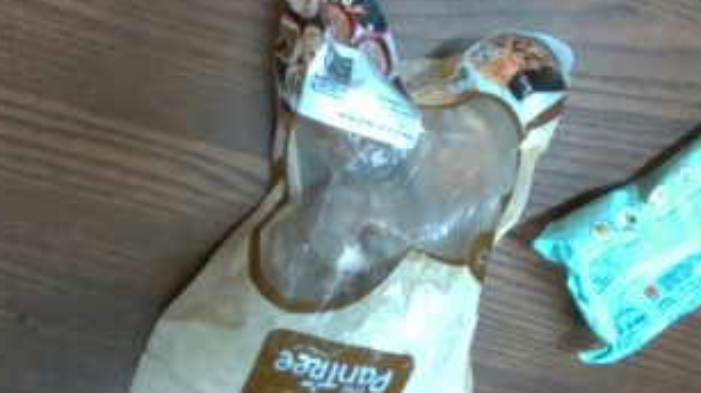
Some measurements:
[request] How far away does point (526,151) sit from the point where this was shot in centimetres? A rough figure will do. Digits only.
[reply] 33
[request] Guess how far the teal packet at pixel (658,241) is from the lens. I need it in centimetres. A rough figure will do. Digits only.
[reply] 34
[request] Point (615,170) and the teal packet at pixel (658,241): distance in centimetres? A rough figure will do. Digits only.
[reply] 4
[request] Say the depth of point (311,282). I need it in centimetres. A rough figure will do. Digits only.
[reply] 32
